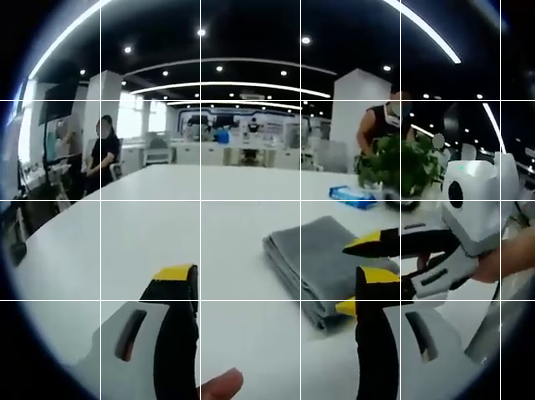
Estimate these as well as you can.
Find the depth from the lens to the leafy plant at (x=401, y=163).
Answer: 51.0 centimeters
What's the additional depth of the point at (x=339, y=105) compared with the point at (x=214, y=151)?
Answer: 110.0 centimeters
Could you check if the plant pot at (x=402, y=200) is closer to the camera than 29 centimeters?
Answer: No
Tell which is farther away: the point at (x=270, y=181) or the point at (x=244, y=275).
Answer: The point at (x=270, y=181)
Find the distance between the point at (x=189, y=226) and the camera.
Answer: 36.0 centimeters
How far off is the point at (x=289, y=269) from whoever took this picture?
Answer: 23.4 centimeters
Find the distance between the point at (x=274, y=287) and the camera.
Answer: 22.8 centimeters
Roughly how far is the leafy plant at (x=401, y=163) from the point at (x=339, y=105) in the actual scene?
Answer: 375.1 centimeters
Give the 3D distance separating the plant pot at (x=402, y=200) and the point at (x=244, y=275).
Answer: 59.6 centimeters
